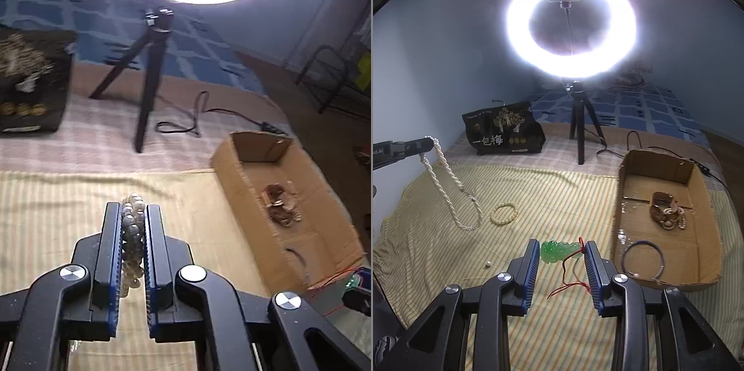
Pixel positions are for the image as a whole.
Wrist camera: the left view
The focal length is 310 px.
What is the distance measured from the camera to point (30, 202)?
311 millimetres

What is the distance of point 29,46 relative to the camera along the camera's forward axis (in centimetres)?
28.3

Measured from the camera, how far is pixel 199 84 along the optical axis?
0.66 meters

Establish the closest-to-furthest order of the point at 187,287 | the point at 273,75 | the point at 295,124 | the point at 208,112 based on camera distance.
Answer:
the point at 187,287
the point at 208,112
the point at 295,124
the point at 273,75

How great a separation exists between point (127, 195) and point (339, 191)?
1.27m

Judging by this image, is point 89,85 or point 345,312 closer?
point 345,312

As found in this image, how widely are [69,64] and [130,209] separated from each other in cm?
27.8

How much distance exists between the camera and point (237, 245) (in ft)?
1.35

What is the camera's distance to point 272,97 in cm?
170.8

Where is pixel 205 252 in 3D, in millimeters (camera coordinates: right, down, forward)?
(26, 84, 382)

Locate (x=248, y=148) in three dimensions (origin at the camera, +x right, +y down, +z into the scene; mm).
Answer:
(106, -60, 508)

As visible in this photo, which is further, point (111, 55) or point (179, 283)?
point (111, 55)

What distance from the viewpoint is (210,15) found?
1700 millimetres

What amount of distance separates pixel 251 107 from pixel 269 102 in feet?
0.37

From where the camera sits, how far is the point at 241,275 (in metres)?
0.38

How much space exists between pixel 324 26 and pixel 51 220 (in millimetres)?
2409

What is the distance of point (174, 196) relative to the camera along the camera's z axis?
41.7cm
